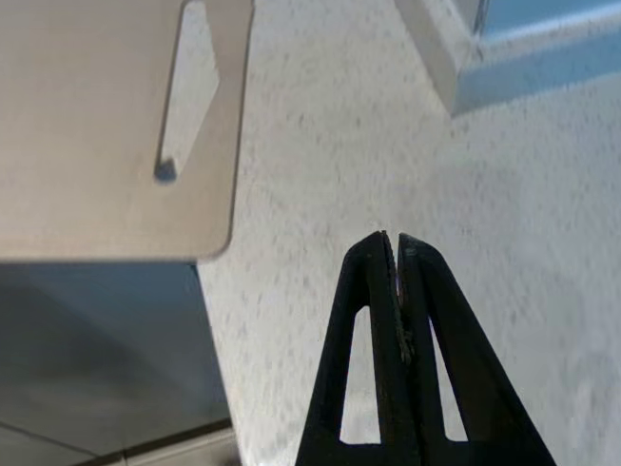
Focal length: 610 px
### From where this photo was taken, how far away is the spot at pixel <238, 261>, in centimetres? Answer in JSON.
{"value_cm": 35}

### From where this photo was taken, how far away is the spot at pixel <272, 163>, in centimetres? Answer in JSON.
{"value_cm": 38}

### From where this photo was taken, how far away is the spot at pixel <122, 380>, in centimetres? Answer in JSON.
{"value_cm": 72}

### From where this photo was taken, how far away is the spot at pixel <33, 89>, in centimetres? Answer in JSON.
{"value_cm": 42}

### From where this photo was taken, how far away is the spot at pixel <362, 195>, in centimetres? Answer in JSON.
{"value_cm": 37}

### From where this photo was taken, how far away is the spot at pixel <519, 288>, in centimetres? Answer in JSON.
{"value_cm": 33}

